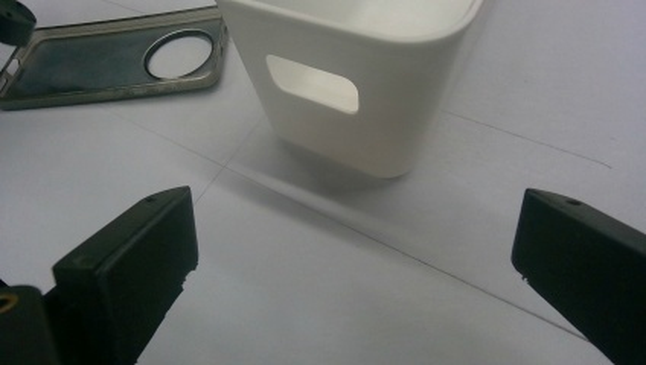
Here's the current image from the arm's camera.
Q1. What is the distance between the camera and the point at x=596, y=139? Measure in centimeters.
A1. 18.2 cm

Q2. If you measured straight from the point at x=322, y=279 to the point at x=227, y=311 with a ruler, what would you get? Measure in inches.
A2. 1.8 in

